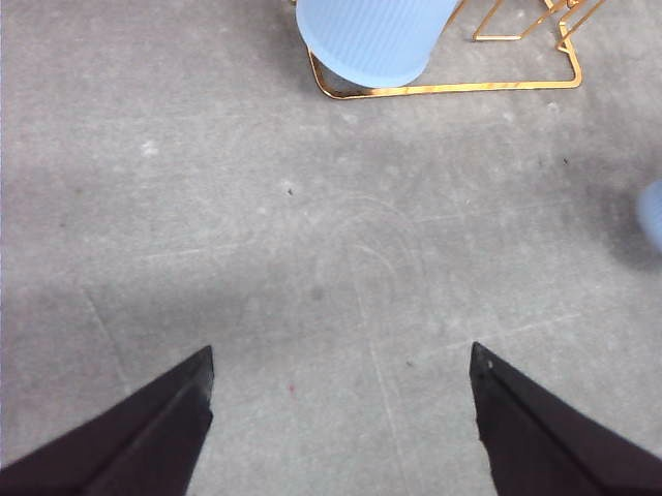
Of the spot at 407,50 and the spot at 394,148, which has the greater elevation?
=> the spot at 407,50
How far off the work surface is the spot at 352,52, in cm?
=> 5.7 cm
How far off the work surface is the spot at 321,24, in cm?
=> 5.8 cm
